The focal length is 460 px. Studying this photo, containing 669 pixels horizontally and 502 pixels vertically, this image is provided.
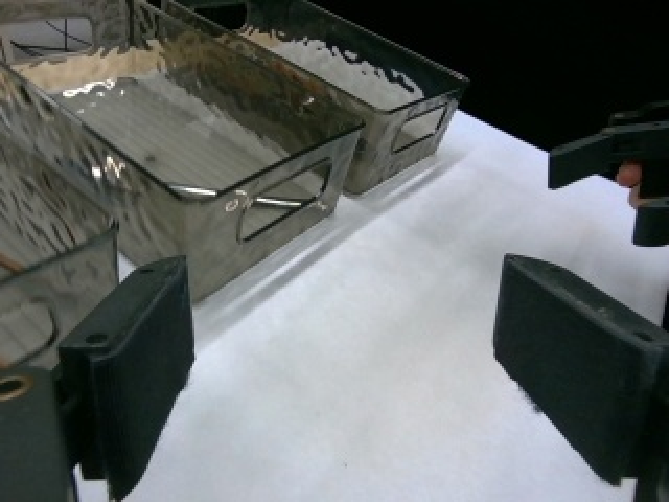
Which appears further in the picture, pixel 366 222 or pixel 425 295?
pixel 366 222

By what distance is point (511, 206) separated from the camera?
0.428 meters

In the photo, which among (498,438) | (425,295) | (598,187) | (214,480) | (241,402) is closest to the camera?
(214,480)

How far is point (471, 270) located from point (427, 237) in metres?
0.042

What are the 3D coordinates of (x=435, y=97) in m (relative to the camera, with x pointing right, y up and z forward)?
(0.081, 0.124, 0.371)

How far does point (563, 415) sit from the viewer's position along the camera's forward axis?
0.082m

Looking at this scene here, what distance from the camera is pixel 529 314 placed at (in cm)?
8.9

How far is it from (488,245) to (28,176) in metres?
0.318

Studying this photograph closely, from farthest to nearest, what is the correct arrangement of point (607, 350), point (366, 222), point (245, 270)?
point (366, 222)
point (245, 270)
point (607, 350)

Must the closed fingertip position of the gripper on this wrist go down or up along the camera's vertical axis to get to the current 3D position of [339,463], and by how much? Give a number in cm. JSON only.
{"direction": "down", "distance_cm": 9.1}

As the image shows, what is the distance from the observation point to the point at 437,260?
0.342m

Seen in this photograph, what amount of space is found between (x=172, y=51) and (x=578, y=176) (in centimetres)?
34.5

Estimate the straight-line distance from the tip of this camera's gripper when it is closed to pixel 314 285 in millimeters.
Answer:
178

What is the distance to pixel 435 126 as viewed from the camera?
0.420m

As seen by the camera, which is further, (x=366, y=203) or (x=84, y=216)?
(x=366, y=203)

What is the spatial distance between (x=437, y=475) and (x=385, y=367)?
0.061 metres

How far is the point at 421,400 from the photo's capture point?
247 mm

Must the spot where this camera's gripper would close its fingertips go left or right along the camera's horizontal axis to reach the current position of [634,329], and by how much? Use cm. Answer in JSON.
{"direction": "right", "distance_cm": 4.3}

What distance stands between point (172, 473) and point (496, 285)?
0.818 feet

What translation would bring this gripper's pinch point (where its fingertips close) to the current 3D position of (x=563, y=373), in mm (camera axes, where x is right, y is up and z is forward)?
(37, -14, -32)

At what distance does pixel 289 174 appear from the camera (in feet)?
0.834

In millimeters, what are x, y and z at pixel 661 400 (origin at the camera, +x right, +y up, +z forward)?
(48, -22, 68)

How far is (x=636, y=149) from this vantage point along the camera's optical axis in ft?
0.908

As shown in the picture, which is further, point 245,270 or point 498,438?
point 245,270

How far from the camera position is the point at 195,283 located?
243 mm

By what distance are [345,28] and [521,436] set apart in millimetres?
415

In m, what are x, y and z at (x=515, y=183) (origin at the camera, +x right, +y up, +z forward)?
(0.180, 0.068, 0.463)
